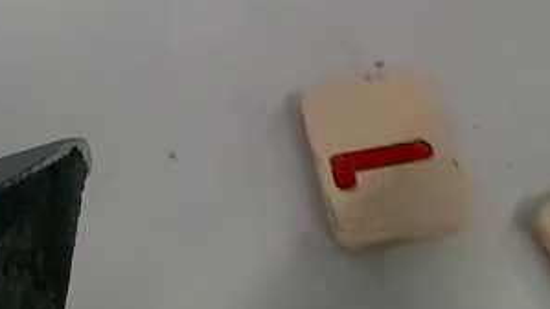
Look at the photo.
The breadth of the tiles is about 1 inch.
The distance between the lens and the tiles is 6 inches.
